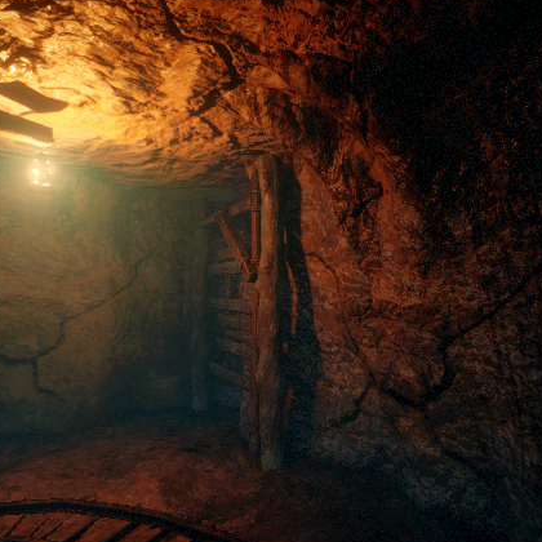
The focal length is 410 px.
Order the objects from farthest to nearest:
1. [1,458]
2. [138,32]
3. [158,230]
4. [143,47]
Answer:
[158,230] > [1,458] > [143,47] > [138,32]

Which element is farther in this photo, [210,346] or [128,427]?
[210,346]

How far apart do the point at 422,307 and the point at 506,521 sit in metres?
2.23

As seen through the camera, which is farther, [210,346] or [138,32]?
[210,346]

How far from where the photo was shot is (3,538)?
4347 millimetres

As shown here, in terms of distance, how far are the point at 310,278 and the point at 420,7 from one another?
13.4 ft

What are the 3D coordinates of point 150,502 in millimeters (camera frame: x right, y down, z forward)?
(-1378, 2716, 5040)

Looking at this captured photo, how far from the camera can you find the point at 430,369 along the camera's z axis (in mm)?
4198

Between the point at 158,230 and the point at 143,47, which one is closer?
the point at 143,47

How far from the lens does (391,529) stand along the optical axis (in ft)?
14.3

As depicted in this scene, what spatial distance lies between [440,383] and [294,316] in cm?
301

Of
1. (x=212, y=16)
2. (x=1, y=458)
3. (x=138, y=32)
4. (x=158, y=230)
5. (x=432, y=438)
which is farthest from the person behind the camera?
(x=158, y=230)

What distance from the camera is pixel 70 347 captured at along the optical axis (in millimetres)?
8264

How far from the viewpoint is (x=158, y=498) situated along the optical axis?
5.11m

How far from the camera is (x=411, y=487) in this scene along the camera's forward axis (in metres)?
4.84

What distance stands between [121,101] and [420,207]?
3346 mm

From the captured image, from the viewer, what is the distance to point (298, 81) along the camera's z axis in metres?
3.60

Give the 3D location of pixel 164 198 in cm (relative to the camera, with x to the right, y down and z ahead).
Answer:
(-222, -156, 923)

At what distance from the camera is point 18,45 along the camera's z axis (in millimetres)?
3494

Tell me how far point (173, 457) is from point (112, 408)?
270 centimetres

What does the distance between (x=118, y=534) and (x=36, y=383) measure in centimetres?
452

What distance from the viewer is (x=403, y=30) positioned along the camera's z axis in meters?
2.91

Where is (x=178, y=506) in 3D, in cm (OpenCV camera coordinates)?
(-106, 279, 505)
